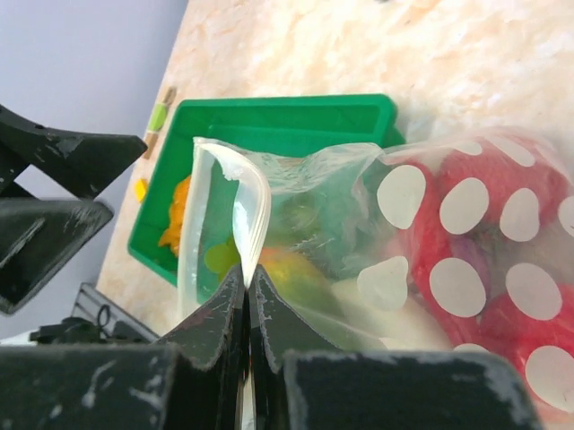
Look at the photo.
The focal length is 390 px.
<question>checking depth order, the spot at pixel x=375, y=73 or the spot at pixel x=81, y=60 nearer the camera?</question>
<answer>the spot at pixel x=375, y=73</answer>
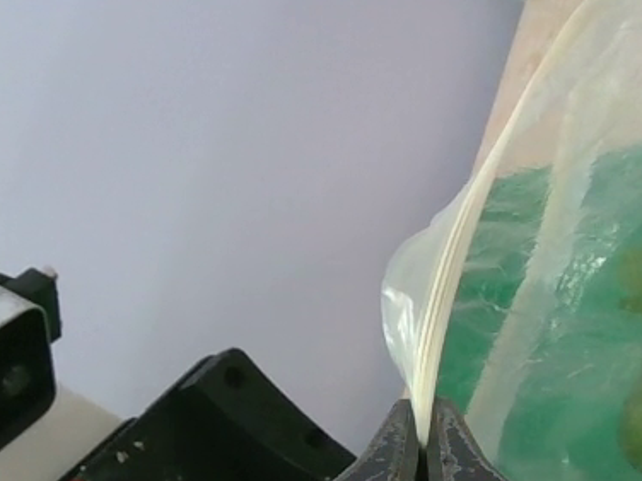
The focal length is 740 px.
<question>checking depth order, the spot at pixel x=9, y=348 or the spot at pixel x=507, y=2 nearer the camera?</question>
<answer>the spot at pixel x=9, y=348</answer>
